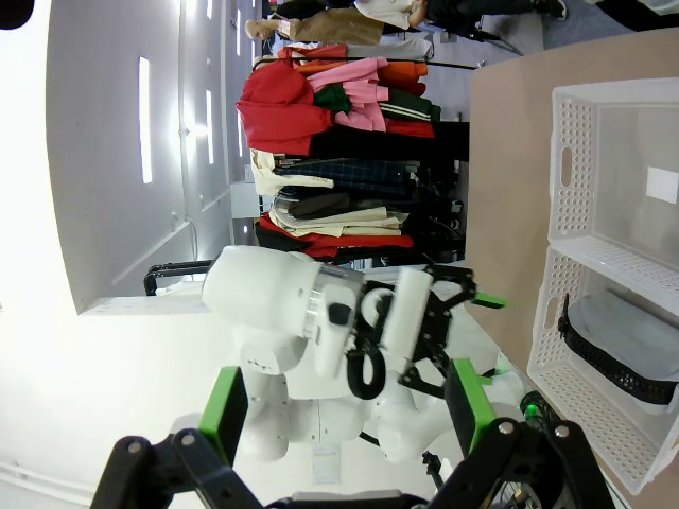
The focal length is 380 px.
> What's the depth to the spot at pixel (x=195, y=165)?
Roughly 402 centimeters.
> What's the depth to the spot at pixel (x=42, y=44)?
Roughly 130 centimeters.
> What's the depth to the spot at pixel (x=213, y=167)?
Roughly 476 centimeters.
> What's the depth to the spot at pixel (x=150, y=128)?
Roughly 280 centimeters.
